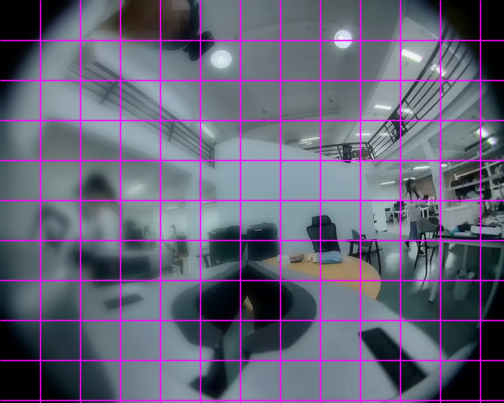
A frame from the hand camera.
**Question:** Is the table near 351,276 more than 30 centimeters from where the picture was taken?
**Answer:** yes

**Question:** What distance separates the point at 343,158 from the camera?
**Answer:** 366 centimeters

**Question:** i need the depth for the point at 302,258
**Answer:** 96 centimeters

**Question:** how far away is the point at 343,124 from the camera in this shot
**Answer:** 438 centimeters

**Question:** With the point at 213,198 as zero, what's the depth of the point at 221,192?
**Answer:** -157 centimeters

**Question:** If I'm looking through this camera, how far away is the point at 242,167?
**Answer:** 284 centimeters

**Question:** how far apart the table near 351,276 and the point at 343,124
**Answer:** 693 centimeters

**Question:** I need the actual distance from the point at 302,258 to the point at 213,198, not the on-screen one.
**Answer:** 406 centimeters

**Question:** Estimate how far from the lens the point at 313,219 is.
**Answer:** 172 centimeters

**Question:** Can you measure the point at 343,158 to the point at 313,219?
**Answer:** 366 centimeters

